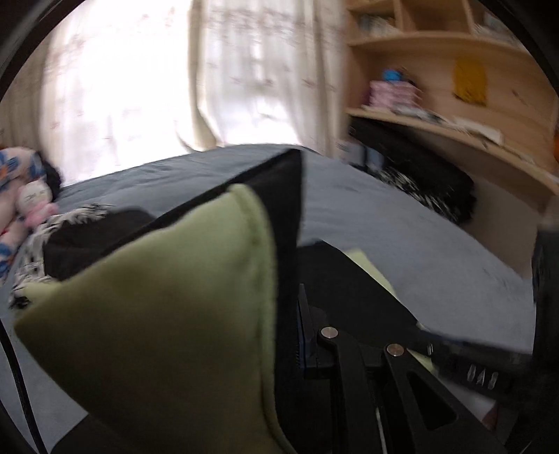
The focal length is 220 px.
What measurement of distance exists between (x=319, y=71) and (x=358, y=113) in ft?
1.185

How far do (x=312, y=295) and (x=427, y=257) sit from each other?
0.895 feet

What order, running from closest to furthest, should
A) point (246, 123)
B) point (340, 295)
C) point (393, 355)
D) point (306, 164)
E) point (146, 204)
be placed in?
point (393, 355), point (340, 295), point (146, 204), point (306, 164), point (246, 123)

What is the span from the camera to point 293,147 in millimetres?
1062

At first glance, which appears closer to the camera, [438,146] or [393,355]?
[393,355]

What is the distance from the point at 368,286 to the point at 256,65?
4.228 feet

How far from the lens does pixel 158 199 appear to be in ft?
1.818

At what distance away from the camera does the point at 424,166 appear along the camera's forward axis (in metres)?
0.758

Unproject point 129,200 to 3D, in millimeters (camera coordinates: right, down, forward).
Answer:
(-468, -114, 558)

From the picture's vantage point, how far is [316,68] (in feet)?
3.189

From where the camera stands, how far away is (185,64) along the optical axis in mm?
791

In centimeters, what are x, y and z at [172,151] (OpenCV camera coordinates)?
(-58.0, -47.3, 102.4)

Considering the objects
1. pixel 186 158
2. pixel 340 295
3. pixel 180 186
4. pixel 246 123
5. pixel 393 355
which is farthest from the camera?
pixel 246 123

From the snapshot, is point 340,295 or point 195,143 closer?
point 340,295

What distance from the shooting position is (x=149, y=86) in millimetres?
781

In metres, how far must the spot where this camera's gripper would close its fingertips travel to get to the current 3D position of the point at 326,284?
0.180

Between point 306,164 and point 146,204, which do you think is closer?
point 146,204

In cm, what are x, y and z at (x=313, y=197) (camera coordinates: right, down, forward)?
(9.8, -10.8, 57.4)

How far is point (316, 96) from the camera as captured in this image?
1.070 metres

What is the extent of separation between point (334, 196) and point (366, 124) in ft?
2.286

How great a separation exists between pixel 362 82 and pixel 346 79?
0.104 m

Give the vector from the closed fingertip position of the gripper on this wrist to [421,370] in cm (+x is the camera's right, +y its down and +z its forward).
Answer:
(5.4, 1.5, -7.5)

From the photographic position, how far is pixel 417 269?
33.5 cm

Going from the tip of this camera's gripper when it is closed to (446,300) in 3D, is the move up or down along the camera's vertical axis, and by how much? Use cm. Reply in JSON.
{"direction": "down", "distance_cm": 6.9}

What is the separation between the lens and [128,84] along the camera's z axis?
0.715 meters

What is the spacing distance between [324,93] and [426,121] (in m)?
0.679

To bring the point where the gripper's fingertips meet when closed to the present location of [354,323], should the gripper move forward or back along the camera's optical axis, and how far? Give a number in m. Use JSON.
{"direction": "forward", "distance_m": 0.106}
